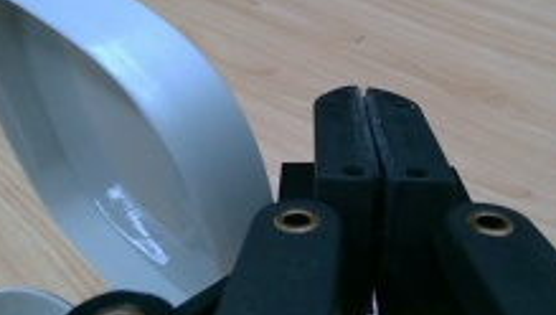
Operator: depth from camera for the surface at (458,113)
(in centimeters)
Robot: Looks like 32.0 centimeters.
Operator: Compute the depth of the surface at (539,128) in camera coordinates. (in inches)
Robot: That's 12.0 inches.
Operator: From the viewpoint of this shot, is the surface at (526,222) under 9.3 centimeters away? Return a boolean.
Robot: True
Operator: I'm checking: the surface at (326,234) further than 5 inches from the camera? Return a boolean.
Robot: False
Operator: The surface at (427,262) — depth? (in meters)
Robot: The depth is 0.080 meters.
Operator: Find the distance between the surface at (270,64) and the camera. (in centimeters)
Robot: The camera is 37.3 centimeters from the surface at (270,64).
